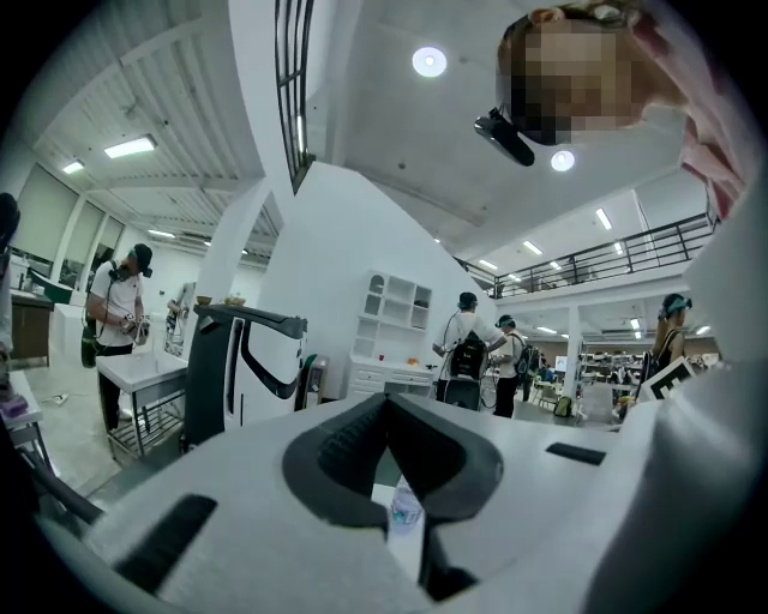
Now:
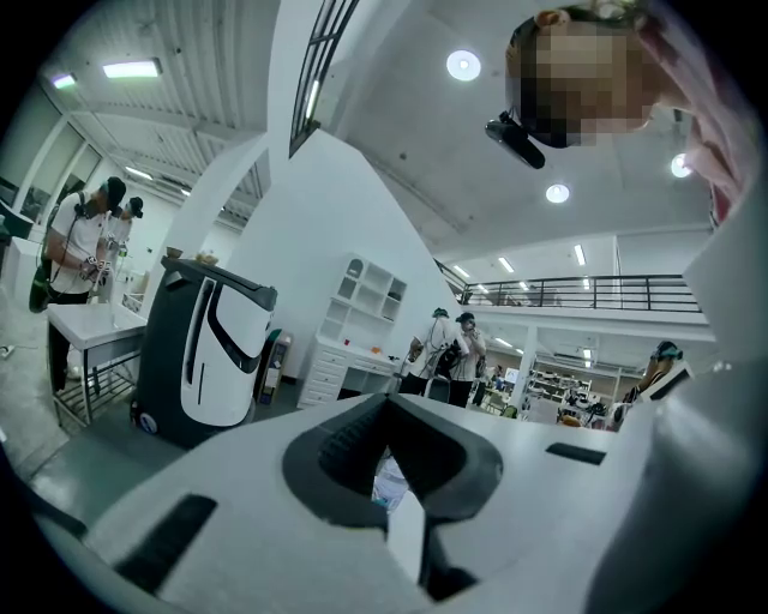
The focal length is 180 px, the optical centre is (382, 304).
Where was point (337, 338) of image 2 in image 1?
[371, 355]
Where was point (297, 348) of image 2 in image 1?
[333, 370]
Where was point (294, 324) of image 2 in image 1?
[329, 347]
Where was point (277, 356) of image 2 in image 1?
[314, 380]
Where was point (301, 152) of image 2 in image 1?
[304, 187]
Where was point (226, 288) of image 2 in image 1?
[254, 324]
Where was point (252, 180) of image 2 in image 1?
[266, 221]
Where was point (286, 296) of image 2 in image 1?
[315, 323]
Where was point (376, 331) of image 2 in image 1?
[409, 342]
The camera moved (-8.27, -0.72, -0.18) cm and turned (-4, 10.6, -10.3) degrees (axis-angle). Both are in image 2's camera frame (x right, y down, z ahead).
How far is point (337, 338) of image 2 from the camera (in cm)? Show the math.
Match in image 1: (371, 355)
Lens distortion: small
Without the rotation = (371, 355) rotated by (4, -10.6, 10.3) degrees = (329, 337)
Parallax in x = 329 − 337 = -8 px, too small to triangulate
Estimated depth ≈ 216.2 cm
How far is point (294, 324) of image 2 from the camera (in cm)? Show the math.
Match in image 1: (329, 347)
Lens distortion: small
Without the rotation = (329, 347) rotated by (4, -10.6, 10.3) degrees = (285, 323)
Parallax in x = 285 − 294 = -9 px, too small to triangulate
Estimated depth ≈ 204.5 cm
